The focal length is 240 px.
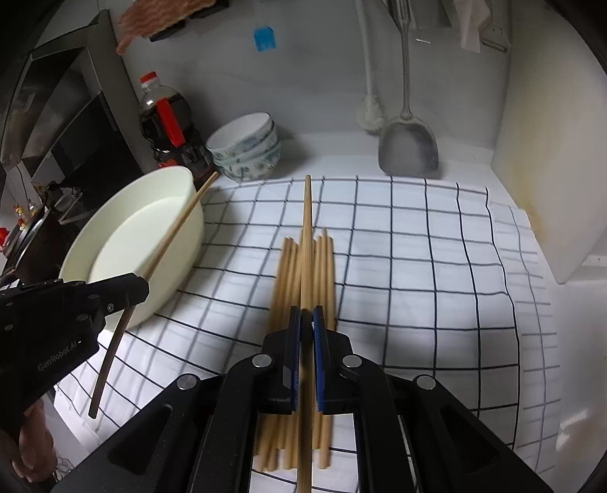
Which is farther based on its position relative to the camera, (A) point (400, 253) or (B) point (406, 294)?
(A) point (400, 253)

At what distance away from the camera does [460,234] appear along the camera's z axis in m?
0.249

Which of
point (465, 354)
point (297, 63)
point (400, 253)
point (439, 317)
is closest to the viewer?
point (465, 354)

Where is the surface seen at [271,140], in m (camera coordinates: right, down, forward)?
(-0.050, -0.167, 0.345)

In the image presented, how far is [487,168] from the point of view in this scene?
0.340 m

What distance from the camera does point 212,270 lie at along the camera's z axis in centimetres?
27.9

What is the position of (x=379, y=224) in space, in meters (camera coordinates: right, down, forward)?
(0.093, -0.027, 0.281)

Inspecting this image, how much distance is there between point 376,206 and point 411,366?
197 millimetres

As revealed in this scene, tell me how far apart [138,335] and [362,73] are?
49.6cm

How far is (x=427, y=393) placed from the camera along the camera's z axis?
0.053m

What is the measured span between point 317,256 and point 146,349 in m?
0.233

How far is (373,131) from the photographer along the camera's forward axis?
0.368 meters

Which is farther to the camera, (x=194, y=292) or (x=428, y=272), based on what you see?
(x=194, y=292)

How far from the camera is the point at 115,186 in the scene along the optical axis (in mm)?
454

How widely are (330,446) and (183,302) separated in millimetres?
222

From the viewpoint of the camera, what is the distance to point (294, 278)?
250mm

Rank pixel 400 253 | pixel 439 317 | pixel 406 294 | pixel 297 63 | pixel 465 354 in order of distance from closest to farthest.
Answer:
pixel 465 354 < pixel 439 317 < pixel 406 294 < pixel 400 253 < pixel 297 63

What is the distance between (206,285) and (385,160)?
0.970 ft

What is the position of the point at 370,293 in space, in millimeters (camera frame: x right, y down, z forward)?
(66, 46, 224)

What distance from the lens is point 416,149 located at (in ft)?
0.959

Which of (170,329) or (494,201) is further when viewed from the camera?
(494,201)

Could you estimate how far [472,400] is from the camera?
0.430 feet

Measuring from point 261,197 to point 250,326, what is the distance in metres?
0.191
